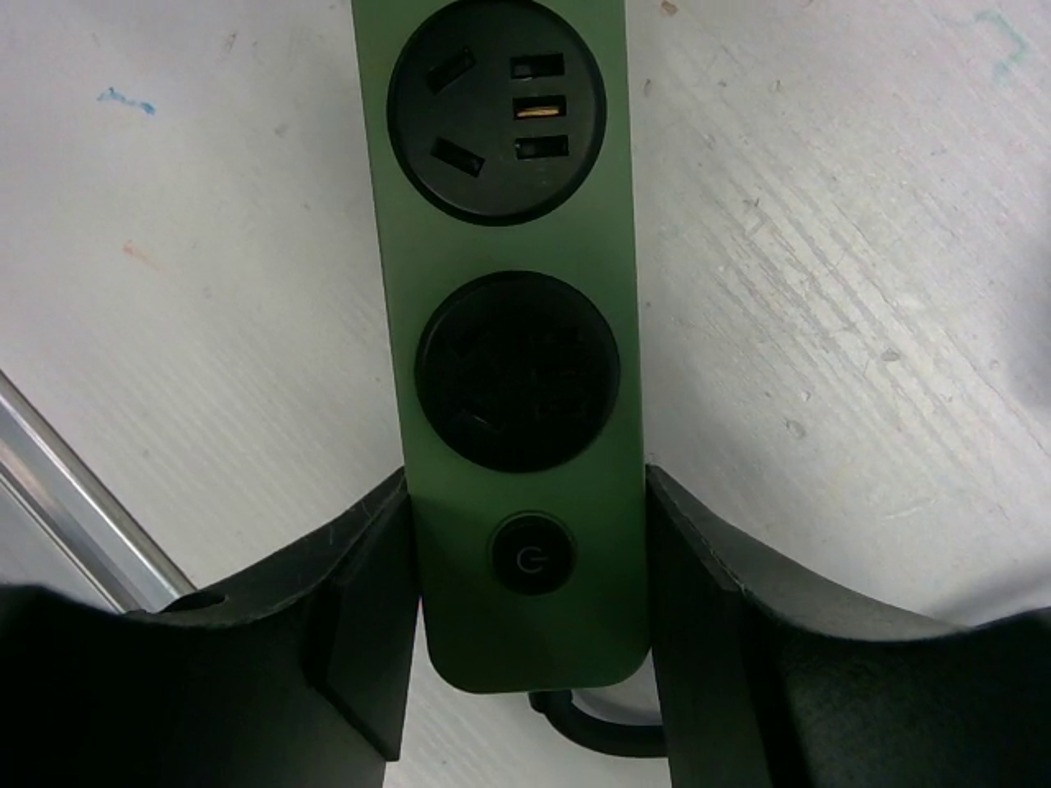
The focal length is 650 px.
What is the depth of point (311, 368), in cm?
16.1
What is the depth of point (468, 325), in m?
0.114
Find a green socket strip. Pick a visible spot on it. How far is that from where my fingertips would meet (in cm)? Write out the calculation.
Where the fingertips would meet: at (532, 482), depth ≈ 14.9 cm
Green socket strip: at (495, 97), depth ≈ 10.7 cm
Ahead = object depth − fingertip depth = 10.7 − 14.9 = -4.2 cm
Right of the fingertips ≈ -0.6 cm
Down from the fingertips ≈ -6.9 cm
Distance = √(ahead² + right² + down²) = √((-4.2)² + (-0.6)² + (-6.9)²) = 8.1 cm
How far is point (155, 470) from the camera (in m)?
0.174
